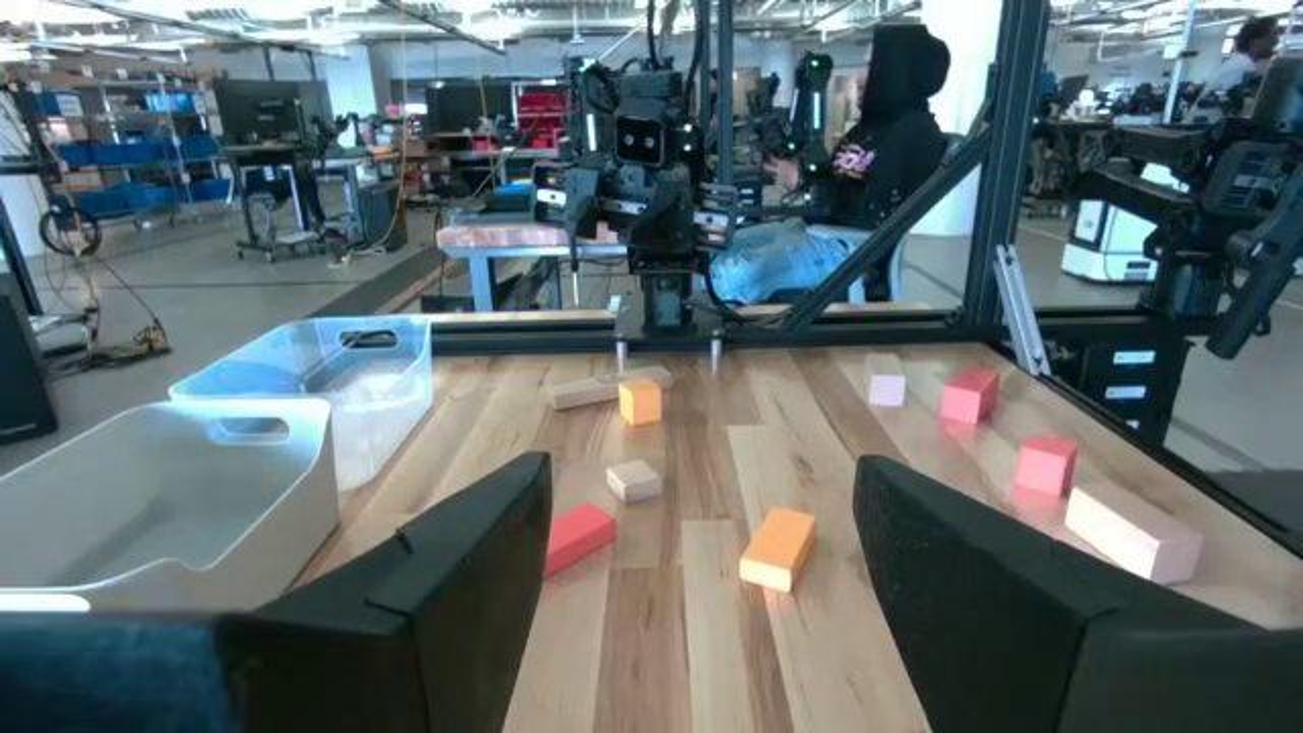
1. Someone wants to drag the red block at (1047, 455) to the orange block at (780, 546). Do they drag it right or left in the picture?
Left
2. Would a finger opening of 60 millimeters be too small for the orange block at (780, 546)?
Nope
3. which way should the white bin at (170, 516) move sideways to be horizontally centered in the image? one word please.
Right
